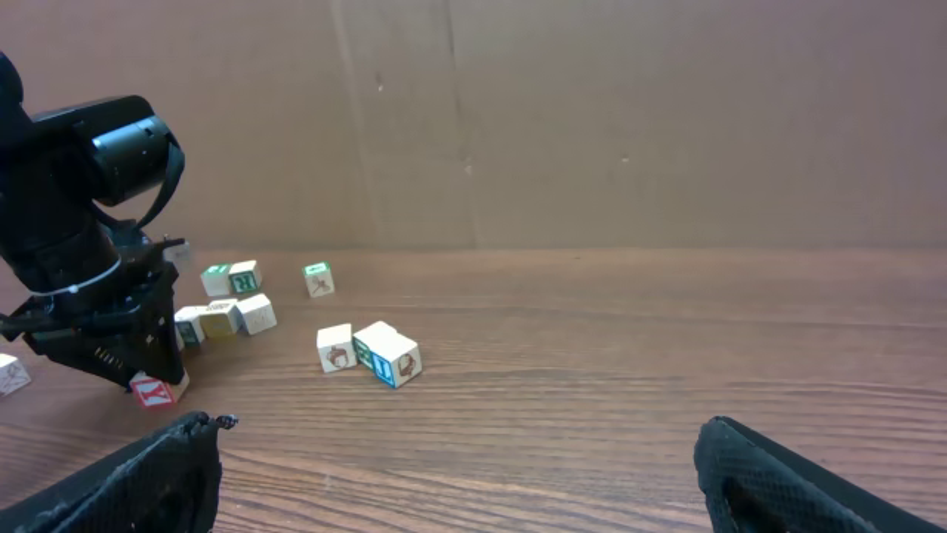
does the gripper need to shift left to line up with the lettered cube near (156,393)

Yes

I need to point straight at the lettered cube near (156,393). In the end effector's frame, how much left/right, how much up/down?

0.273 m left, then 0.201 m down

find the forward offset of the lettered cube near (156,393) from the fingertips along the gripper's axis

0.255 m

